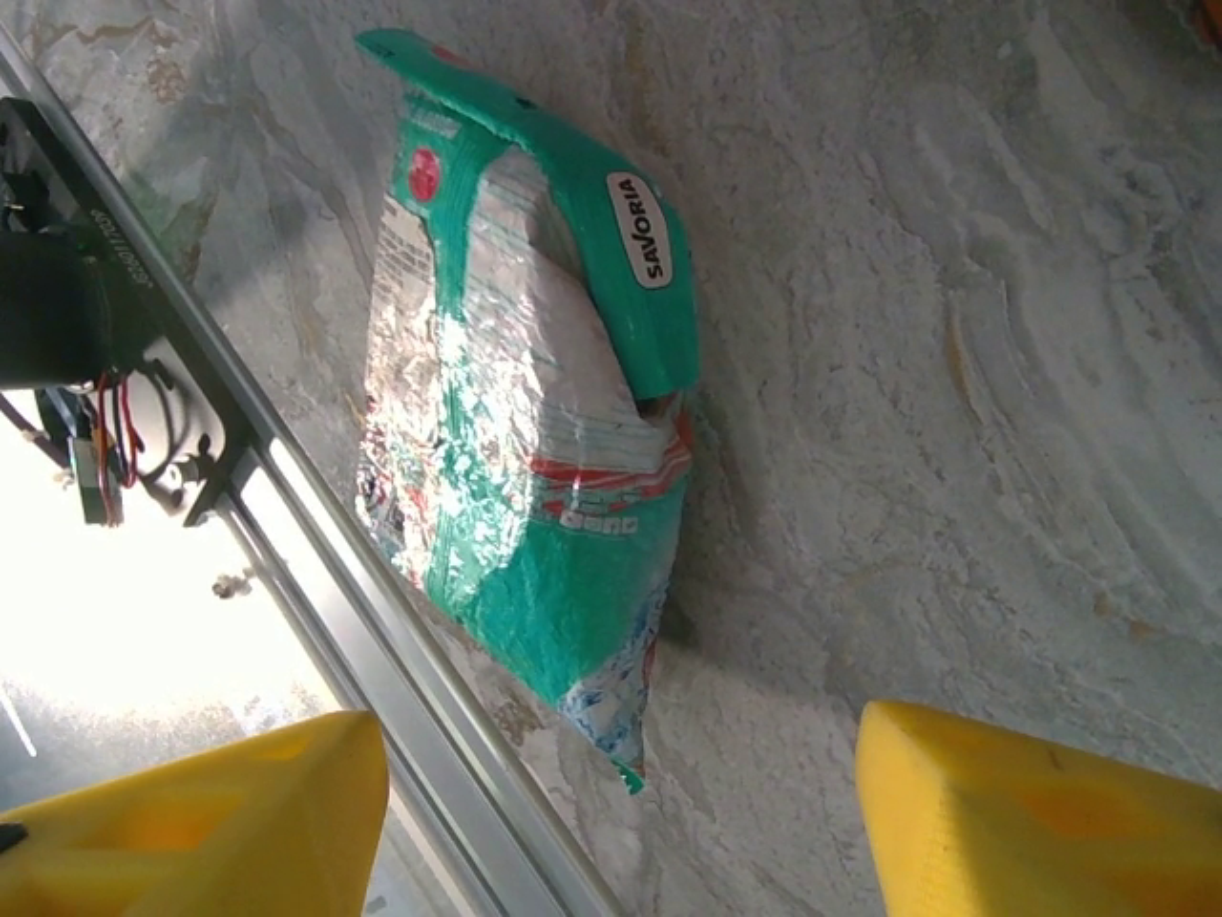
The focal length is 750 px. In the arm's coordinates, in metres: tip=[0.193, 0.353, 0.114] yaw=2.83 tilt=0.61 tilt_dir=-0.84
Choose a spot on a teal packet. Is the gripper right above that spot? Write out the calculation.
Teal packet: at (535, 459)
Spot straight below the gripper: (833, 552)
Gap right in the image ~ -0.044 m
Gap up in the image ~ 0.027 m
Image right, in the arm's axes = (cos(yaw), sin(yaw)) = (cos(2.83), sin(2.83)) = (-0.952, 0.307)
Image up, in the arm's axes = (-sin(yaw), cos(yaw)) = (-0.307, -0.952)
Move = gap right * image right + gap up * image up = -0.044 * (-0.952, 0.307) + 0.027 * (-0.307, -0.952) = (0.034, -0.039) m
New position = tip + move = (0.193, 0.353) + (0.034, -0.039) = (0.227, 0.314) m
Distance to move = sqrt(0.034**2 + (-0.039)**2) = 0.052 m
Lined up (within 0.02 m)? 0.052 >= 0.02, so no
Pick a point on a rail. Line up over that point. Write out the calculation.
Rail: at (363, 631)
Spot straight below the gripper: (833, 552)
Gap right in the image ~ -0.171 m
Gap up in the image ~ -0.053 m
Image right, in the arm's axes = (cos(yaw), sin(yaw)) = (cos(2.83), sin(2.83)) = (-0.952, 0.307)
Image up, in the arm's axes = (-sin(yaw), cos(yaw)) = (-0.307, -0.952)
Move = gap right * image right + gap up * image up = -0.171 * (-0.952, 0.307) + (-0.053) * (-0.307, -0.952) = (0.179, -0.002) m
New position = tip + move = (0.193, 0.353) + (0.179, -0.002) = (0.372, 0.351) m
Distance to move = sqrt(0.179**2 + (-0.002)**2) = 0.179 m
Lined up before moving (within 0.02 m)? 0.179 >= 0.02, so no
